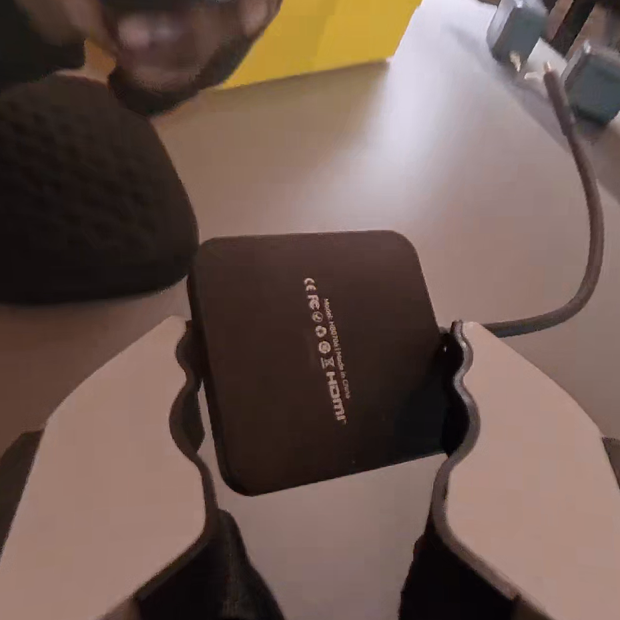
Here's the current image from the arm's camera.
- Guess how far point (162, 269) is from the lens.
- 0.279 m, roughly.
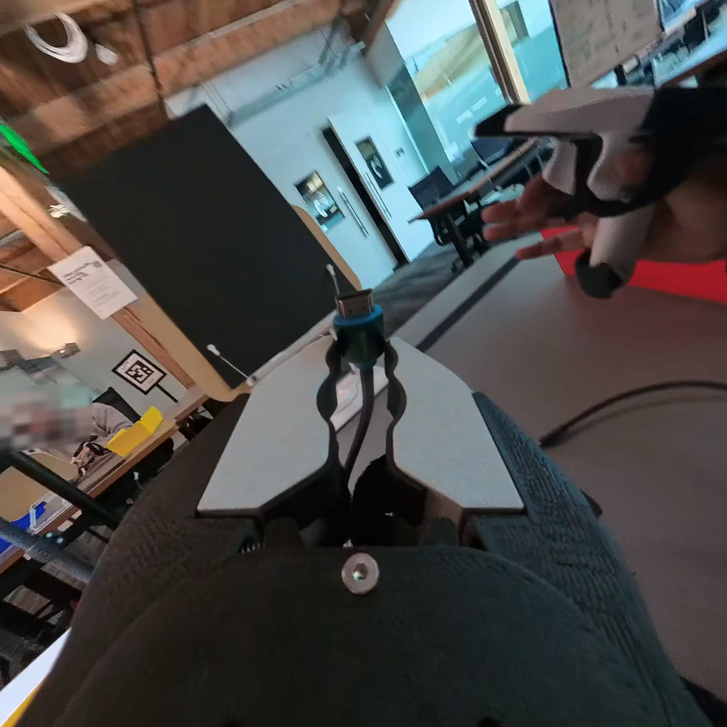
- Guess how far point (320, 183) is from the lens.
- 4.667 m, roughly.
